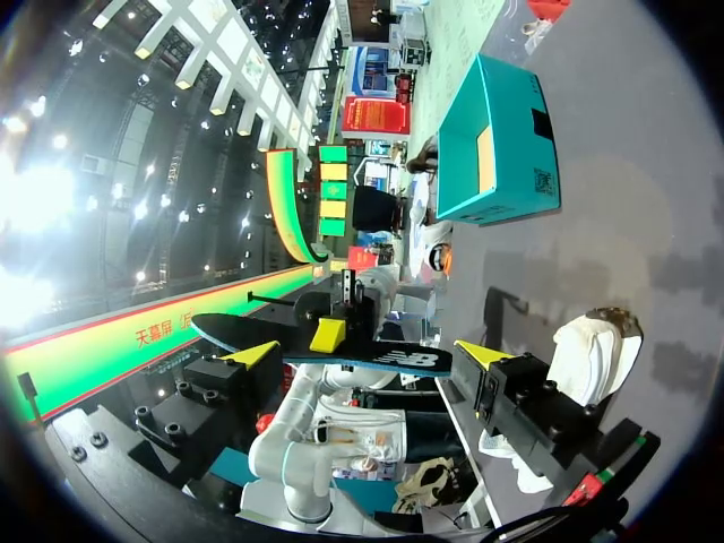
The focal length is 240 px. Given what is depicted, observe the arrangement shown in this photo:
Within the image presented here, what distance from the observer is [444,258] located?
4.875ft

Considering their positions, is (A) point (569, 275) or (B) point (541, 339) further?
(B) point (541, 339)

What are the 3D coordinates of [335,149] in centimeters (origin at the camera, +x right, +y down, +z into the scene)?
(-111.4, -384.2, 768.2)

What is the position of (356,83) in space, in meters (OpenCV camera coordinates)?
(-0.364, -6.106, 6.630)

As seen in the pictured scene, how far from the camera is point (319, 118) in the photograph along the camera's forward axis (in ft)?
26.195

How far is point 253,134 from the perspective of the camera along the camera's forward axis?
20.430 ft

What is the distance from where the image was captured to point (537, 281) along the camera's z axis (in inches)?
14.34

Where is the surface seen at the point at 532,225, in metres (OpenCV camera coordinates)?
(0.327, -0.069, 0.393)

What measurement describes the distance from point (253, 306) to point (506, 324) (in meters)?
7.886

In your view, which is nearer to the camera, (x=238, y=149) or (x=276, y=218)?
(x=238, y=149)

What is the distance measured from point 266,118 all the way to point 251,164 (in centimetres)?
166.7

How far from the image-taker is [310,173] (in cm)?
804.9

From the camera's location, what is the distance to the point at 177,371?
13.583ft

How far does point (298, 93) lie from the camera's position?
7.131m

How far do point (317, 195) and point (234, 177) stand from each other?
3.034m

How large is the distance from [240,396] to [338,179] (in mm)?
8350

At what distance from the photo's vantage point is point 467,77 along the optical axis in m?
0.370

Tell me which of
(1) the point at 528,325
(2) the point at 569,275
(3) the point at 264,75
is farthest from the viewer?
(3) the point at 264,75

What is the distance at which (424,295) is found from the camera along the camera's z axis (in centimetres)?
359.0

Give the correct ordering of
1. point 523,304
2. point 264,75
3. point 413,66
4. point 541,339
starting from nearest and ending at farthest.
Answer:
point 541,339 → point 523,304 → point 413,66 → point 264,75

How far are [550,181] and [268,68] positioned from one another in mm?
8704

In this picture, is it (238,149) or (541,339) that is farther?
(238,149)

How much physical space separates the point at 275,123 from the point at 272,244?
14.013 feet
